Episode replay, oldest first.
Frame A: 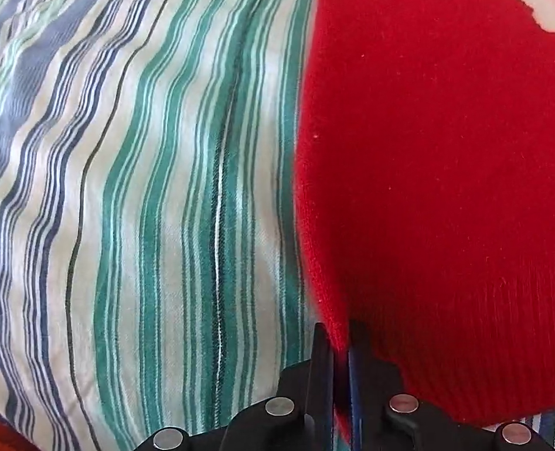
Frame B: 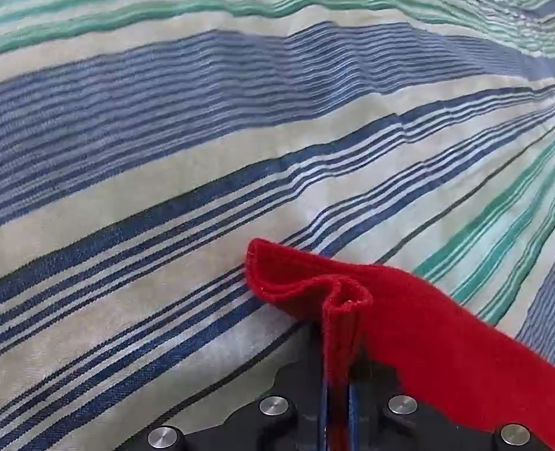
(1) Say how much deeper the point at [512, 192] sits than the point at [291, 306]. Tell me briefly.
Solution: It's 85 millimeters deeper.
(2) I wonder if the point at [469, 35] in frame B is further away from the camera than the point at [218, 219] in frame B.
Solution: yes
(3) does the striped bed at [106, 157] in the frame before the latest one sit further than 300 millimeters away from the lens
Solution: no
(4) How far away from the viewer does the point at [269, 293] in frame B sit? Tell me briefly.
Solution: That's 107 millimeters.
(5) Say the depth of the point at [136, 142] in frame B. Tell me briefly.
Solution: Approximately 110 millimeters.
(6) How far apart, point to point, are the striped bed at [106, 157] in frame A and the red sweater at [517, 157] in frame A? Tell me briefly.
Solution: Just about 156 millimeters.
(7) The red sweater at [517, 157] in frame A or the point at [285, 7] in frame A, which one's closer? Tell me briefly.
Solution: The red sweater at [517, 157] in frame A, I think.
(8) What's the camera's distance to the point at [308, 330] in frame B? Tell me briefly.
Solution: Around 113 millimeters.
